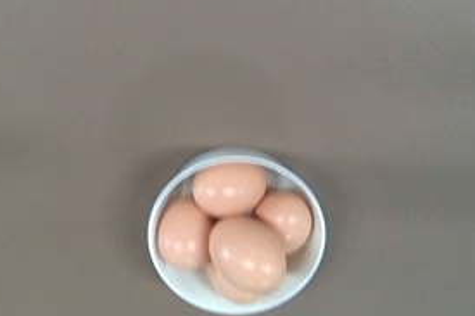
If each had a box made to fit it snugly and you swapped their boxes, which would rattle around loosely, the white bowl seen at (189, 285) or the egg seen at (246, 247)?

The egg

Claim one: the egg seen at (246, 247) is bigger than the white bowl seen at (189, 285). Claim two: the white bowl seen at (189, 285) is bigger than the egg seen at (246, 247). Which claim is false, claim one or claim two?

Claim one

